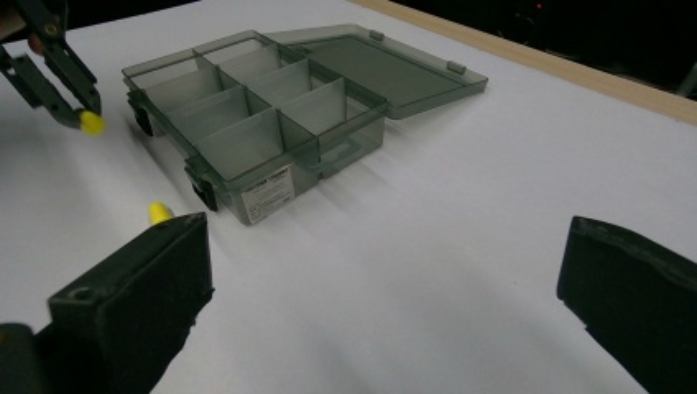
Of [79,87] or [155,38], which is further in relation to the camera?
[155,38]

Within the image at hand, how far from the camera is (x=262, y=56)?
337 millimetres

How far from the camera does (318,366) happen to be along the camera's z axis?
0.170 meters

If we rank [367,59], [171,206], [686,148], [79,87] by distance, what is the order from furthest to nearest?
[367,59], [686,148], [171,206], [79,87]

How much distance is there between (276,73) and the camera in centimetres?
29.7

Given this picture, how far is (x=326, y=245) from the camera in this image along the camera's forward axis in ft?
0.727

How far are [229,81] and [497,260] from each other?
249mm

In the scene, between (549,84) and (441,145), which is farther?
(549,84)

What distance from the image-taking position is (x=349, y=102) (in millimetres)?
289

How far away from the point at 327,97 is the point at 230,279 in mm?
155

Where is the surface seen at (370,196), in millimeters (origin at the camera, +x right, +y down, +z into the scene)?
(16, 0, 250)

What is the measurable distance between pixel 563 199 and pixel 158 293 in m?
0.253

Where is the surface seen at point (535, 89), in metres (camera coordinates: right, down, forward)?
(0.181, -0.104, 0.344)

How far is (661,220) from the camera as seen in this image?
22.6 cm

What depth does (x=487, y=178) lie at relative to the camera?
259 millimetres

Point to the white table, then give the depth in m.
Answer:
(459, 247), 0.217 m

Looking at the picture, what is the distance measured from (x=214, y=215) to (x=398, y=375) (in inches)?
6.00

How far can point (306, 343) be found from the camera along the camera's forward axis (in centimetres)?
17.8
